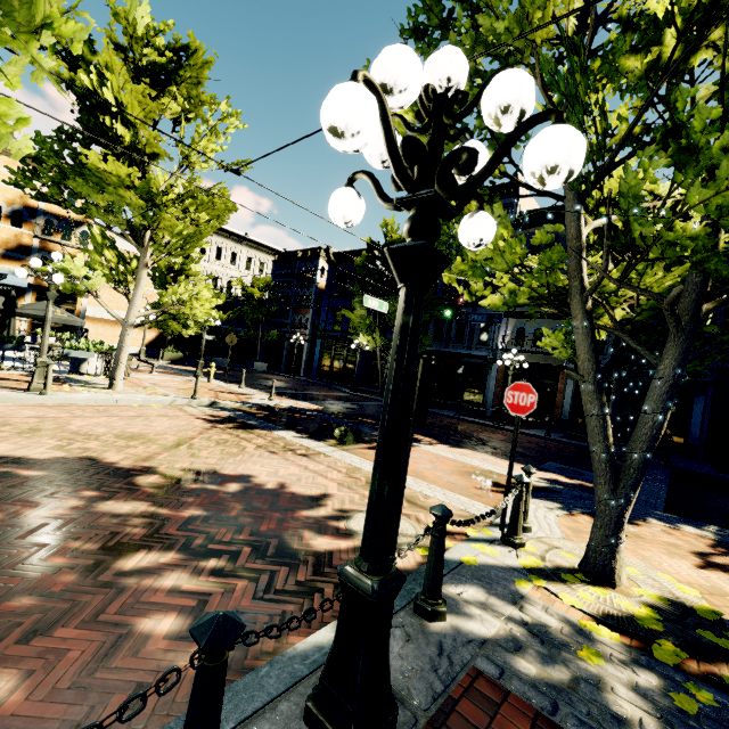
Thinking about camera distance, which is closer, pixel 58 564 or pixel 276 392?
pixel 58 564

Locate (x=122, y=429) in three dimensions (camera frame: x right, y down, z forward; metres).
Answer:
(-5.05, 1.37, 7.61)

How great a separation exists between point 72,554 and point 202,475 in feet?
7.85

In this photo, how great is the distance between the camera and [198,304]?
12.5 meters

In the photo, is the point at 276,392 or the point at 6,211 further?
the point at 6,211

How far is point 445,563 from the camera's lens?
3.83 m

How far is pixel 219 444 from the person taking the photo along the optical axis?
7.56 metres

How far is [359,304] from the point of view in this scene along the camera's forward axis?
22.2m

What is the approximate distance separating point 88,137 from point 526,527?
13.1 meters

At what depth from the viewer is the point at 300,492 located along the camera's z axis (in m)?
5.60

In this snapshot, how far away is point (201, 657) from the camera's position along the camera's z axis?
1.46m

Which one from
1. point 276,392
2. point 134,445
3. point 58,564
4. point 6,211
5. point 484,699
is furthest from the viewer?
point 6,211

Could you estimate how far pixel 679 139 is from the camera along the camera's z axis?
273cm

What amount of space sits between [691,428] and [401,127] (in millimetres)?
18603

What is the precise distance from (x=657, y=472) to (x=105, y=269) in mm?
18216

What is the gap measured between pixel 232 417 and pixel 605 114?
10178mm

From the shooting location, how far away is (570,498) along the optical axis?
7.27m

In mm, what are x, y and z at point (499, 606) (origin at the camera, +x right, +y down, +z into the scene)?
(1200, 2152, 3240)

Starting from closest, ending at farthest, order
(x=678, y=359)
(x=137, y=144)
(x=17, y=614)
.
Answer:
(x=17, y=614) < (x=678, y=359) < (x=137, y=144)

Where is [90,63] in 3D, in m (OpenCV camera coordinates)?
(-6.47, -7.12, 8.61)

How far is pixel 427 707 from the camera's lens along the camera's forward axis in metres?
2.16

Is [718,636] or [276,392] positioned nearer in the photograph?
[718,636]

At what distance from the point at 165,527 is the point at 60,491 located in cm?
165
